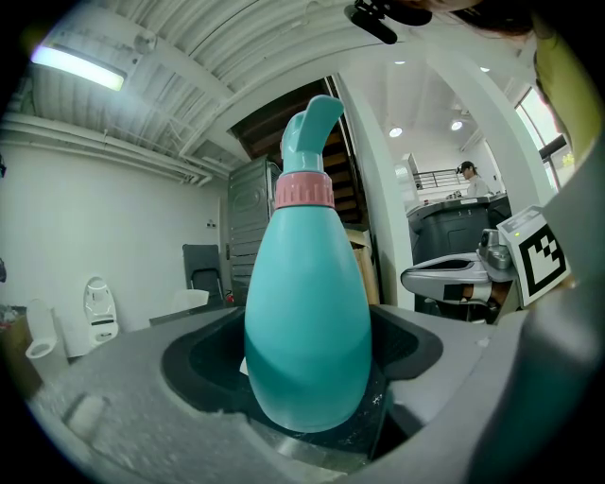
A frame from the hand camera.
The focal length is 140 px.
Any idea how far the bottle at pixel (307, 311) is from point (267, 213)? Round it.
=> 1.1 m
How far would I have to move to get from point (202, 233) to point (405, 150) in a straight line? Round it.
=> 8.7 m
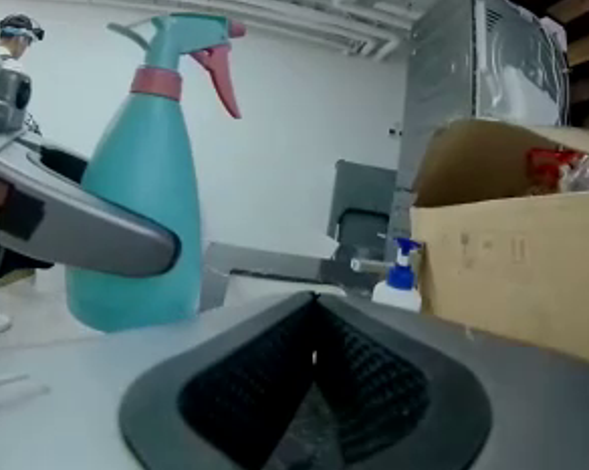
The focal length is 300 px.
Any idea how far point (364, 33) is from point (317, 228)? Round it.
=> 1.7 m
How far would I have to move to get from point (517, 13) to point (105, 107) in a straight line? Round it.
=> 2.9 m
